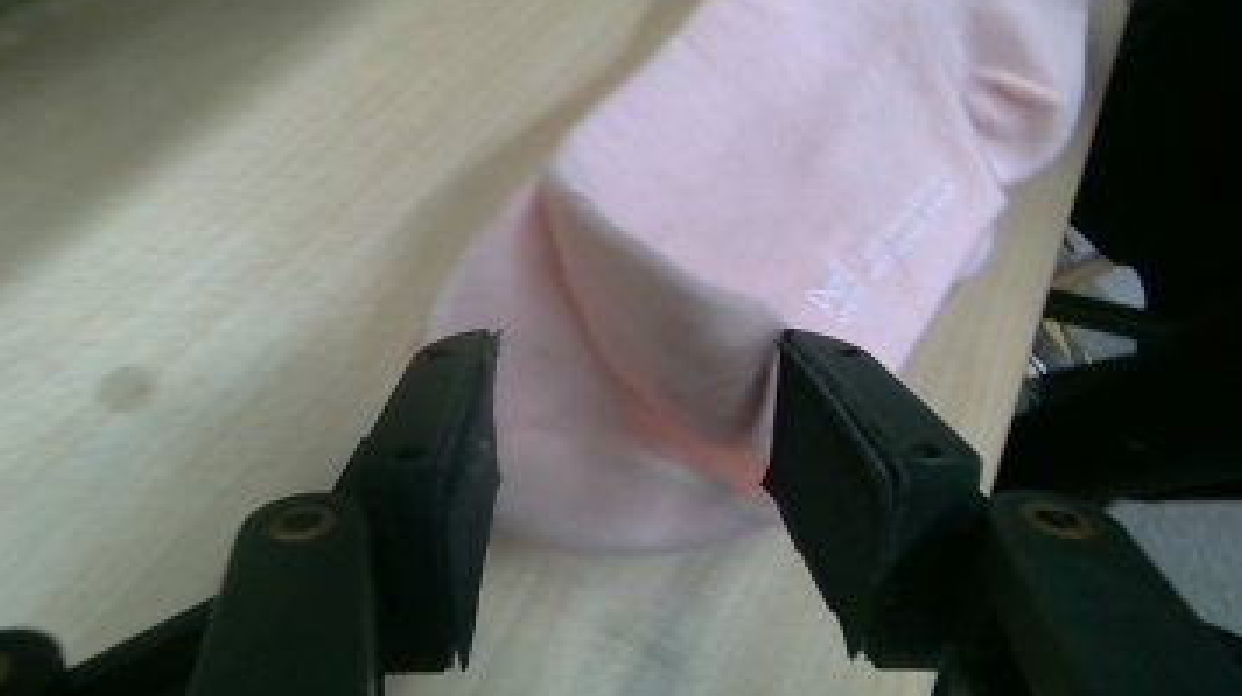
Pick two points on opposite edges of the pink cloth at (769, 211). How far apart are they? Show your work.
Real size ≈ 7.8 cm
Edges: (621, 90), (919, 334)
Size in the image = √((919 - 621)² + (334 - 90)²) = 385 px
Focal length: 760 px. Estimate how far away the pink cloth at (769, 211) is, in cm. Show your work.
Depth = focal length × real size / size in the image = 760 × 7.8 / 385 = 15.4 cm
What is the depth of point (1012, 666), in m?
0.064
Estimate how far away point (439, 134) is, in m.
0.134
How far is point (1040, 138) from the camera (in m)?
0.182
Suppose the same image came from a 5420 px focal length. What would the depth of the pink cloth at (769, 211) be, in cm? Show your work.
Depth = focal length × real size / size in the image = 5420 × 7.8 / 385 = 109.8 cm
